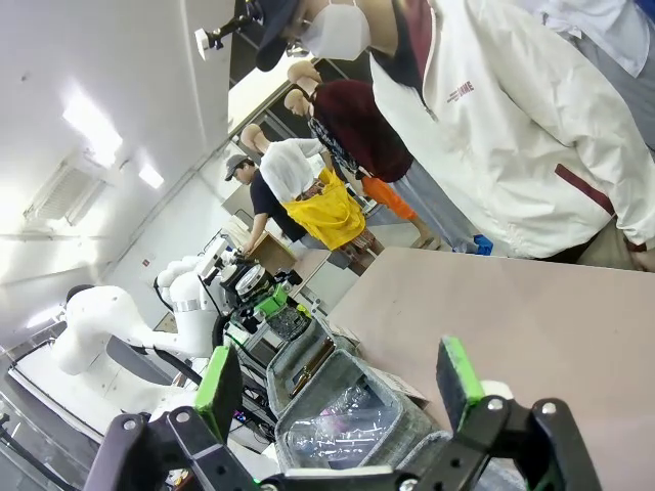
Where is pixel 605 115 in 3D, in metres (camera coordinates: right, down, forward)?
(0.369, -0.185, 0.373)

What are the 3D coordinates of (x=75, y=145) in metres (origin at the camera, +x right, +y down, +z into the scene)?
(-1.817, -0.774, 2.156)

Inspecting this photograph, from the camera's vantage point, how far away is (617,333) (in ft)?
1.148

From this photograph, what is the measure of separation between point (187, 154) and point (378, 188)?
321.7 cm

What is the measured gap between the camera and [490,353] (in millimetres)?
521

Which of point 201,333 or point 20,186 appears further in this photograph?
point 20,186

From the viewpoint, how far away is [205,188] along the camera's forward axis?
5404mm

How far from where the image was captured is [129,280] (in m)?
5.226

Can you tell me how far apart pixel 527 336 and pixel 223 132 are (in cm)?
538.0

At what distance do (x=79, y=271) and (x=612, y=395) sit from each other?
4.963 m

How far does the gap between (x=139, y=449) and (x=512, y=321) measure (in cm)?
56.4

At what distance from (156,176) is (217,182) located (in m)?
1.367

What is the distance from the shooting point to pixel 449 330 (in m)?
0.647

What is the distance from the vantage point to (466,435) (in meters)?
0.082

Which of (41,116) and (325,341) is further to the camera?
(41,116)

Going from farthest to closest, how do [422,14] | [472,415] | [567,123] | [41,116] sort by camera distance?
1. [41,116]
2. [422,14]
3. [567,123]
4. [472,415]

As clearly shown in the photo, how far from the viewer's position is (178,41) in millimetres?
2324

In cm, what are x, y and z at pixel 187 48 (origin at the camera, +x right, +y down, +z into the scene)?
(-112.8, -164.3, 251.9)

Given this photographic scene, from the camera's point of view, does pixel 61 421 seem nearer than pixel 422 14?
No

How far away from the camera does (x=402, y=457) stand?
0.441m

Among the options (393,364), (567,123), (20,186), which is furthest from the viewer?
(20,186)

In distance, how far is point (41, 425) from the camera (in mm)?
2420

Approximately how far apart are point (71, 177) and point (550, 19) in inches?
122.59
